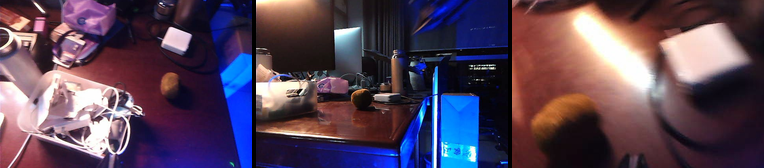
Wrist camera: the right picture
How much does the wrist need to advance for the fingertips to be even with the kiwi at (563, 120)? 15.7 cm ahead.
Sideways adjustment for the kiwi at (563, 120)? Should be 9.3 cm left.
